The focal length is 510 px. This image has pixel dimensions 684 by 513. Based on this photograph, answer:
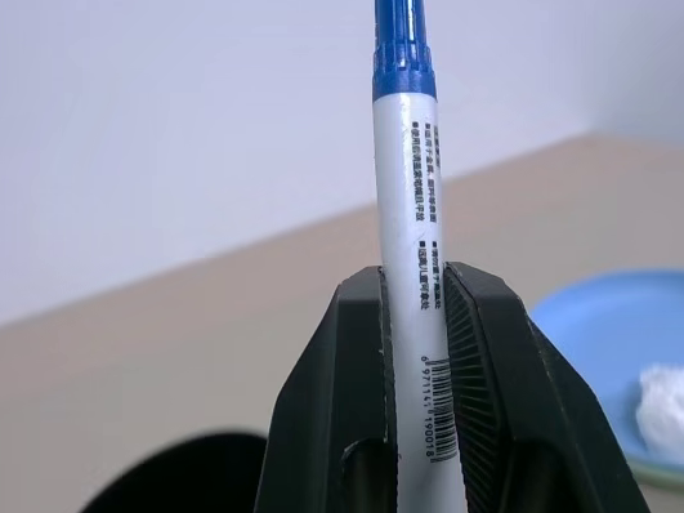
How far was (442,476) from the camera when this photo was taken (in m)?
0.089

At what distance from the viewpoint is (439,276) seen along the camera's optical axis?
0.305ft

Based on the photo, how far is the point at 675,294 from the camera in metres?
0.368

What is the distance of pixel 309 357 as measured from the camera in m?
0.070

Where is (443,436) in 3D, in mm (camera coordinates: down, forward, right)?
(32, 89, 18)

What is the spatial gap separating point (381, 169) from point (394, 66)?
0.021 m

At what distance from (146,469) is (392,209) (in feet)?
0.542

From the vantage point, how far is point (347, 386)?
0.063m

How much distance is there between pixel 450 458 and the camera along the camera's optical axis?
0.293ft

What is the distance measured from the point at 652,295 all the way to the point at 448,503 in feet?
1.187

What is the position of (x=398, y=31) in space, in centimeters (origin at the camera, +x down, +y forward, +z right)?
(-4.6, 10.0, 1.1)

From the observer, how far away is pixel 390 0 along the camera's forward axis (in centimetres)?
10.2

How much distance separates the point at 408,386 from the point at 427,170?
0.130 feet

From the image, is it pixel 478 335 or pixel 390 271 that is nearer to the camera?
pixel 478 335

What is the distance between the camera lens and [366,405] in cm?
6.0

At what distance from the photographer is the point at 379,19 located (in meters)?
0.103

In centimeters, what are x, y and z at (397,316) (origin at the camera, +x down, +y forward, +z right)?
(1.1, 9.2, 1.0)

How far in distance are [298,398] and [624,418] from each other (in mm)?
295

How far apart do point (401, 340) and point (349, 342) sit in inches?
0.95

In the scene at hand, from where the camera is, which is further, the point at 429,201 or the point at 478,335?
the point at 429,201
